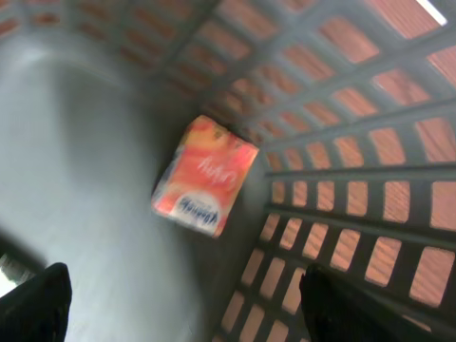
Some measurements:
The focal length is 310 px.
the orange packet @ (203, 177) grasp width: 52 millimetres
the orange packet @ (203, 177) depth (from camera): 215 millimetres
